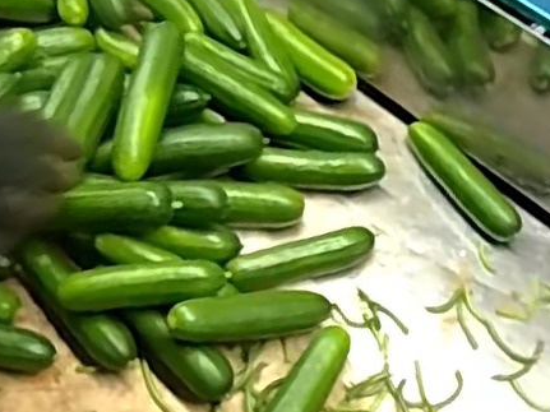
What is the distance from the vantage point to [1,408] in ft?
1.68

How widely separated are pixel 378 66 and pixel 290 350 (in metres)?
0.27

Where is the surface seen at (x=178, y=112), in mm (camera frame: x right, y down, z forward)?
(-73, -70, 605)

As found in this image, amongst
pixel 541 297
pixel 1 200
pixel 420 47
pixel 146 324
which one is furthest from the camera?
pixel 420 47

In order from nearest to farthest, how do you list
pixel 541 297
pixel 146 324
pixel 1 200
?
pixel 1 200, pixel 146 324, pixel 541 297

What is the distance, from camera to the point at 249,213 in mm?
585

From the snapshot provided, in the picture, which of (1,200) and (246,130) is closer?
(1,200)

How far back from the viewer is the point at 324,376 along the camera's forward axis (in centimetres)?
51.1

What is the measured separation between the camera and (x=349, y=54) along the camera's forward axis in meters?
0.68

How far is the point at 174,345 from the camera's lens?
1.686 ft

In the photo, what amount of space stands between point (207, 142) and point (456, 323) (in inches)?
8.69

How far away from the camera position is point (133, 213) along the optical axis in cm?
52.3

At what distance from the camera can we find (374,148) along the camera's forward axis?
0.63 meters

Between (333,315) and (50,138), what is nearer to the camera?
(50,138)

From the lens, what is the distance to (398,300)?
57.7 cm

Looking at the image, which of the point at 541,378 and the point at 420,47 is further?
the point at 420,47

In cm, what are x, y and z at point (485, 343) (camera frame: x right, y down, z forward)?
(14.8, 9.7, 56.1)

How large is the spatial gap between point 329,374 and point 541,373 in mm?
153

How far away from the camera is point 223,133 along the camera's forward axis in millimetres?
585

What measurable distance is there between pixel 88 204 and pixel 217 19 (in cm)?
21.8

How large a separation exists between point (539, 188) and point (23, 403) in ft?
1.33

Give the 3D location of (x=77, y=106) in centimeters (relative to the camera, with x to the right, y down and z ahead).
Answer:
(-14.0, -7.0, 56.6)
